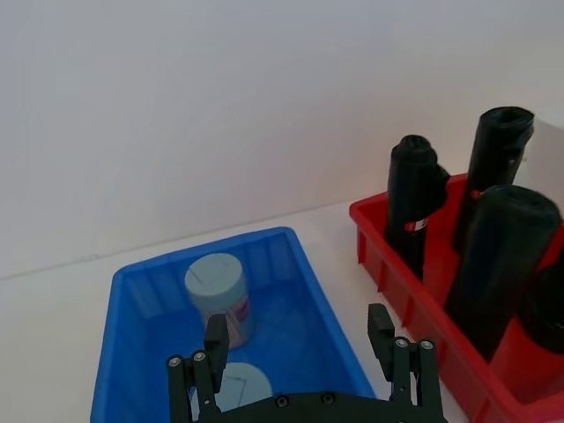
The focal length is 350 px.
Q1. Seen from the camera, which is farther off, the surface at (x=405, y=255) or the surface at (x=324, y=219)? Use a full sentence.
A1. Between the surface at (x=405, y=255) and the surface at (x=324, y=219), the greater distance from the camera belongs to the surface at (x=324, y=219).

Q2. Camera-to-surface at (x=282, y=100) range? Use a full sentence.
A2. The camera sees the surface at (x=282, y=100) at a depth of 398 millimetres.

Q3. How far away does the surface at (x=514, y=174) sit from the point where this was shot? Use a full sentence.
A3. Judging by eye, the surface at (x=514, y=174) is 313 millimetres from the camera.

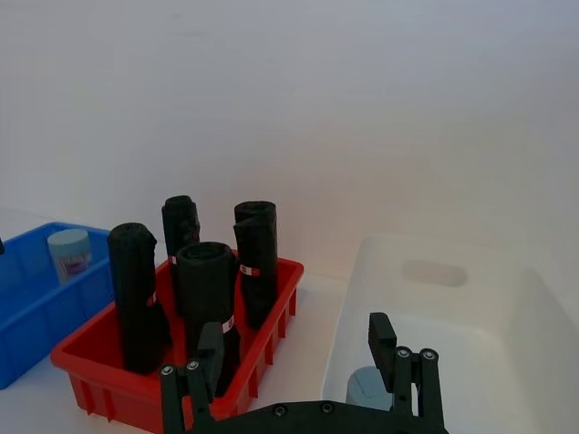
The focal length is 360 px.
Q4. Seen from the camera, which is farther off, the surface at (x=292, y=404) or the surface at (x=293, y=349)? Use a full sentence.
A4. Between the surface at (x=292, y=404) and the surface at (x=293, y=349), the greater distance from the camera belongs to the surface at (x=293, y=349).

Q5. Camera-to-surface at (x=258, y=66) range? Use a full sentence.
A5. The camera sees the surface at (x=258, y=66) at a depth of 497 millimetres.

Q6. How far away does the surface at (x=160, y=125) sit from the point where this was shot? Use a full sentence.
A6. Judging by eye, the surface at (x=160, y=125) is 582 millimetres from the camera.

